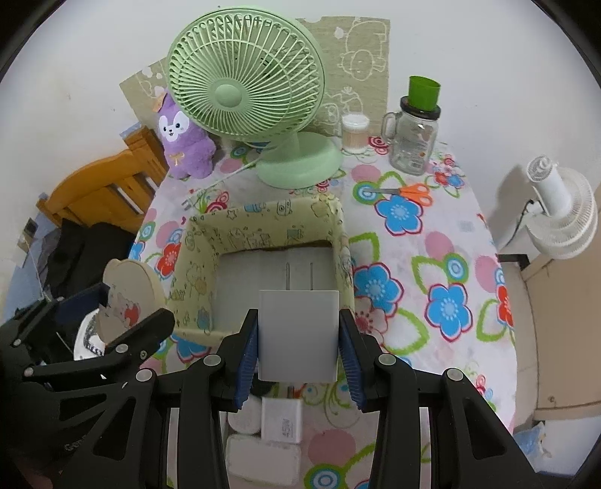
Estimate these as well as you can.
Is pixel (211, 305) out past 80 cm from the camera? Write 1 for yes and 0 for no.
0
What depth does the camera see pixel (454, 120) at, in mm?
387 mm
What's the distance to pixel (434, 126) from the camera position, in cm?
29.2 cm
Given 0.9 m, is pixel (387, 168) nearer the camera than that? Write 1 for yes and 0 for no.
1
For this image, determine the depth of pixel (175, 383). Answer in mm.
68 mm
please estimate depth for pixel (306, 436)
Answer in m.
0.223 m
